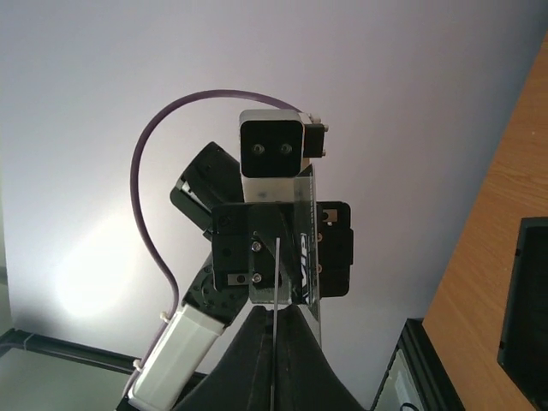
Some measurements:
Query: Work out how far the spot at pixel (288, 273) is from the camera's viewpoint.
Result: Depth: 16.4 cm.
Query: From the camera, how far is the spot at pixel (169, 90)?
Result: The depth is 61.5 cm.
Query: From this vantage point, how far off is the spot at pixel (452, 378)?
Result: I'd say 50.0 cm.
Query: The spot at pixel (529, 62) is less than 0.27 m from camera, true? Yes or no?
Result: no
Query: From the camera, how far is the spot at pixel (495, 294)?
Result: I'd estimate 44.8 cm.
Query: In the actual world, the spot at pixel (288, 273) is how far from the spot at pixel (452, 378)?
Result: Straight line: 48.5 cm.
